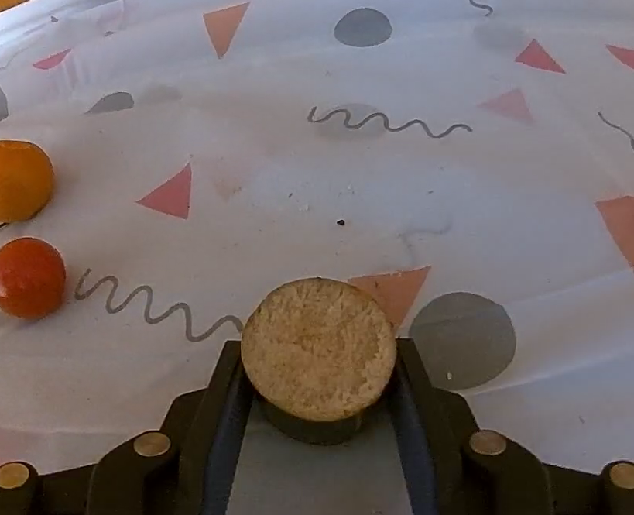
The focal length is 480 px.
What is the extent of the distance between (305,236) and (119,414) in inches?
3.17

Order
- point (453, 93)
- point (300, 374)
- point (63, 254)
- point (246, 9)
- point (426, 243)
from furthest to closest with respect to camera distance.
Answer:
point (246, 9) > point (453, 93) > point (63, 254) > point (426, 243) > point (300, 374)

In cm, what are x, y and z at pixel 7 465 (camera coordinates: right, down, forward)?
(-5.5, 3.8, 6.6)

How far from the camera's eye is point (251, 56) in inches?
8.88

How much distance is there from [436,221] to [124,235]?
11.2 centimetres

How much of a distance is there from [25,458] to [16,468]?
6.4 centimetres

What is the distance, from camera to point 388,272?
0.141m

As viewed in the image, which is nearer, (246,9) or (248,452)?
(248,452)

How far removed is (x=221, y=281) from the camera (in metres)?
0.149

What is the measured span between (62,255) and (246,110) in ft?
0.330

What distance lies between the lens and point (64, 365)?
0.135 metres

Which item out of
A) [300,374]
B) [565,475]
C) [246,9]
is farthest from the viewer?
[246,9]

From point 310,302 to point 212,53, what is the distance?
0.173 metres

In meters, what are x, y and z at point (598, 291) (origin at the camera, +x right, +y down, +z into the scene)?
(0.083, 0.011, 0.123)

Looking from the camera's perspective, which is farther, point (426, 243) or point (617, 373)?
point (426, 243)

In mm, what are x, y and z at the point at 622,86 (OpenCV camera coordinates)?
(144, -78, 180)

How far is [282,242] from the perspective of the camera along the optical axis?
15.5cm

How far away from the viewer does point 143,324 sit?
0.466ft

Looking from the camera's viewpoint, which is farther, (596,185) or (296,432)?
(596,185)

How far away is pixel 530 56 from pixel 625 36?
0.073 metres

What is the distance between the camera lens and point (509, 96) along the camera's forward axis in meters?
0.184

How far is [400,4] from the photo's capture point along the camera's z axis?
0.216 meters

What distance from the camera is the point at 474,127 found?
0.575 feet
